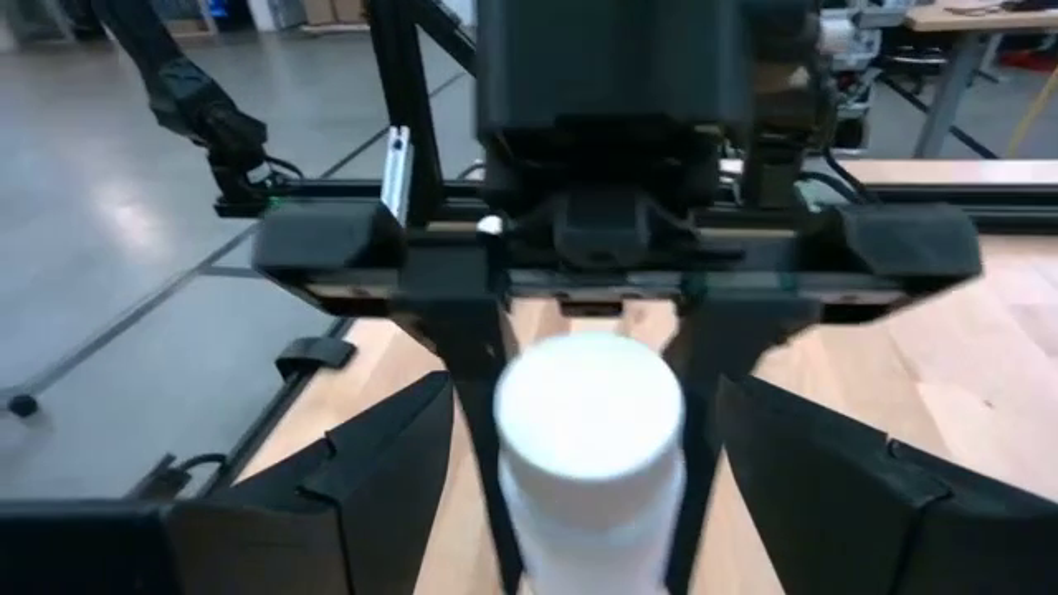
Quick one: is the round white cap at (589, 395) under 20 millimetres wide? -> no
